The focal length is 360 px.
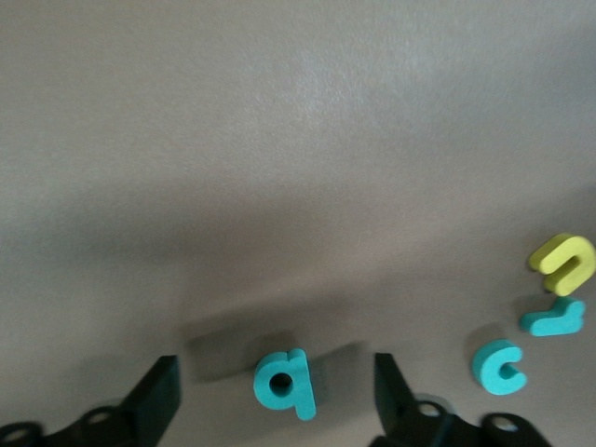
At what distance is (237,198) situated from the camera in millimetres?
146

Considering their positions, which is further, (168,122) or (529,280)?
(529,280)

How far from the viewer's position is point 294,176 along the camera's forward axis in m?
0.147

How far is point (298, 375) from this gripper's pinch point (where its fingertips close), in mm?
13

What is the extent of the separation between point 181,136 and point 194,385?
107 mm

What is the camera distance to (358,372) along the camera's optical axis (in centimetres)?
16.7

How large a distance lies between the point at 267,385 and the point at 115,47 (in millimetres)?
146

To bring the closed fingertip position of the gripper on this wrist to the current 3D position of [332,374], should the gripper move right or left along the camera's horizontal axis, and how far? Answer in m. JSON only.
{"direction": "right", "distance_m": 0.025}

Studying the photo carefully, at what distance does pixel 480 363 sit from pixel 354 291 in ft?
0.233

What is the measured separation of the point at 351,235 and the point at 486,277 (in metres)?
0.067

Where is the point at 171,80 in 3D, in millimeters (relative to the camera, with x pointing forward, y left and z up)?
(135, 49, 55)

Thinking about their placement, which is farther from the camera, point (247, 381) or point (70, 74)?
point (247, 381)

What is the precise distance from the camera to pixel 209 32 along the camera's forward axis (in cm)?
13.3

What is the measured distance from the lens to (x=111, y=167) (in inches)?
5.43

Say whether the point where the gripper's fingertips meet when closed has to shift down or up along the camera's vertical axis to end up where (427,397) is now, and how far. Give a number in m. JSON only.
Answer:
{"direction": "down", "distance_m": 0.020}

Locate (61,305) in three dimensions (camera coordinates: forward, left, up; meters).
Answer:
(0.146, 0.097, -0.032)

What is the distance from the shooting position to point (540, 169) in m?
0.158

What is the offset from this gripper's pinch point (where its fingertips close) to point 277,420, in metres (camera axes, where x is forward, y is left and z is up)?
(0.003, 0.000, -0.027)

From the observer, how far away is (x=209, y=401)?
6.34 inches

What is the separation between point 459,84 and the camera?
147 mm

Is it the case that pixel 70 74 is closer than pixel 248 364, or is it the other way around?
pixel 70 74

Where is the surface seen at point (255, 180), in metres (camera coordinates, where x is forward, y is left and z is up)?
(0.145, 0.018, 0.019)

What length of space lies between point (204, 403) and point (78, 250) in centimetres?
8.5

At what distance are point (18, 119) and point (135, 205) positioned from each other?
0.051 meters

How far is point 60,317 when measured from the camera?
0.146 meters
